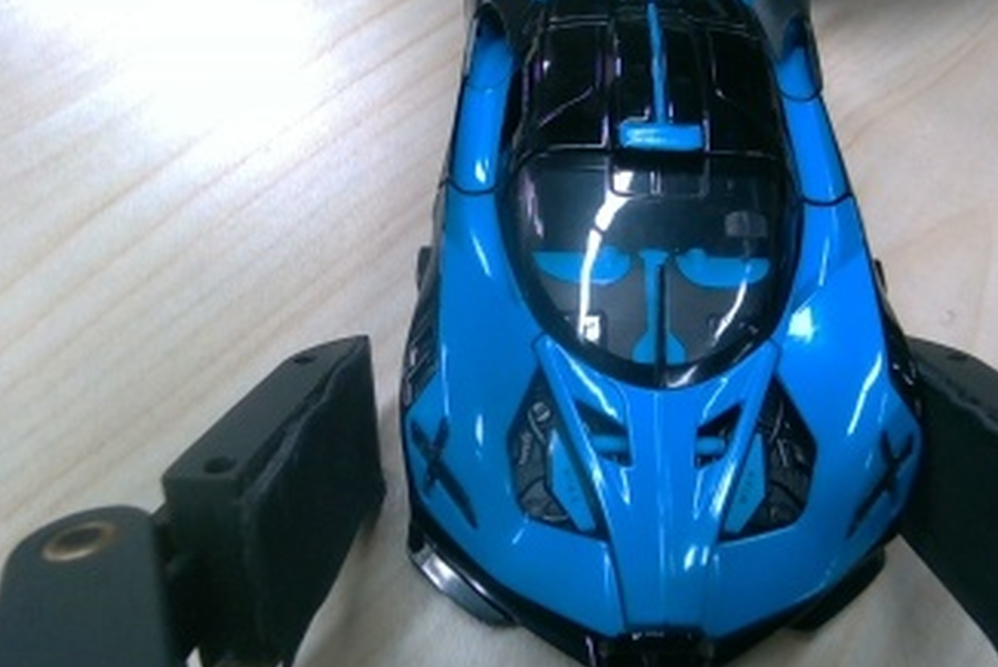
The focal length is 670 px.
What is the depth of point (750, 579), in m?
0.080
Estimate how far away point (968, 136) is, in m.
0.142
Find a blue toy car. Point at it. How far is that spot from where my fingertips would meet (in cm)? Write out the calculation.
Where the fingertips would meet: pixel (613, 376), depth ≈ 11.4 cm
Blue toy car: pixel (661, 431), depth ≈ 7.4 cm
Ahead = object depth − fingertip depth = 7.4 − 11.4 = -4.0 cm
Right of the fingertips ≈ 0.2 cm
Down from the fingertips ≈ 0.4 cm
Distance = √(ahead² + right² + down²) = √((-4.0)² + 0.2² + 0.4²) = 4.0 cm
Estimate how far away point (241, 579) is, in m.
0.062
